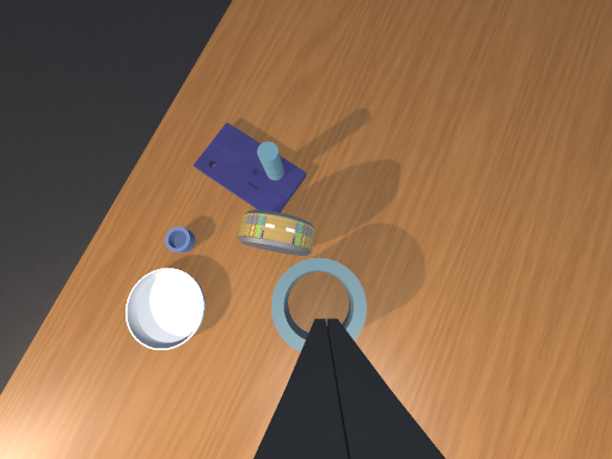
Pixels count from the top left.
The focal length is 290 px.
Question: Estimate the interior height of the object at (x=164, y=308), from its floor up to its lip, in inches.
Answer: 0.5 inches.

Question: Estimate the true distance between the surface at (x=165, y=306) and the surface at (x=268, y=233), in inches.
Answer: 7.1 inches.

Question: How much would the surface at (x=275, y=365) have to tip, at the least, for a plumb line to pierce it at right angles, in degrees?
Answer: 0 deg.

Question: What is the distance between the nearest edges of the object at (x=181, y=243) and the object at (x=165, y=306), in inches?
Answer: 0.8 inches.

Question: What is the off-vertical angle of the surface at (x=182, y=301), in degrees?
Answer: 90 deg.

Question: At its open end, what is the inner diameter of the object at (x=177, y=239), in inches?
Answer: 0.9 inches.

